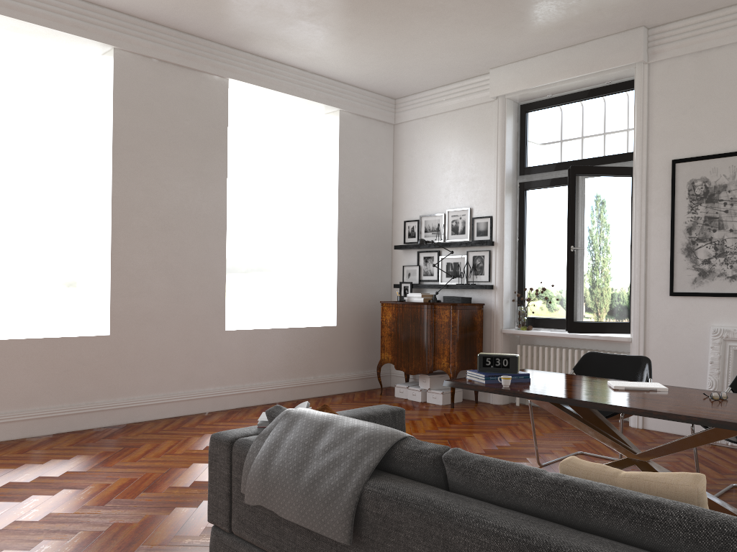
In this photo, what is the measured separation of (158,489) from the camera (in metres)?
4.26

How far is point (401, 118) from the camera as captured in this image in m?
8.76

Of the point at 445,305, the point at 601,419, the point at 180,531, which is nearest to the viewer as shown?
the point at 180,531

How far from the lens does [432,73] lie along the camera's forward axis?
25.5 feet

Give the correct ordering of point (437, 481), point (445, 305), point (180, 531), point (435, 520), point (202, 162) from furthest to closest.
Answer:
point (445, 305) → point (202, 162) → point (180, 531) → point (437, 481) → point (435, 520)

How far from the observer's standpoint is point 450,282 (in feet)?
26.6

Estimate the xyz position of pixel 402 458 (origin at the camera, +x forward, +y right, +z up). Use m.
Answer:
(2.46, 0.13, -0.65)

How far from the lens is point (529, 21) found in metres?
6.22

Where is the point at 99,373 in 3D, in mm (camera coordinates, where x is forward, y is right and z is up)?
(6093, -2567, -798)

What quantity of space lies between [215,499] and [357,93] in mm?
6387

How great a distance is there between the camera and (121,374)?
20.5 ft

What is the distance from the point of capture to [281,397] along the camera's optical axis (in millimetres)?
7579

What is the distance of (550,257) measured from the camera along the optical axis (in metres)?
7.45

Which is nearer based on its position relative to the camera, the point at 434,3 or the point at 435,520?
the point at 435,520

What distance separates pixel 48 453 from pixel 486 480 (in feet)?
13.9

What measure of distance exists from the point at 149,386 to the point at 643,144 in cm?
553

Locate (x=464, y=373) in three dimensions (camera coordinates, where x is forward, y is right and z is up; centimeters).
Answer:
(798, 120, -105)

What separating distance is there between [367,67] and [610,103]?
2793 millimetres

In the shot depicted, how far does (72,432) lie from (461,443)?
3.56 m

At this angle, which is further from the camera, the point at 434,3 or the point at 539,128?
the point at 539,128

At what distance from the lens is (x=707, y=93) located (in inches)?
236

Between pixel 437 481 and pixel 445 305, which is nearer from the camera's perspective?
pixel 437 481

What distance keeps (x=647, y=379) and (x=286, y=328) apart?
4.18 metres
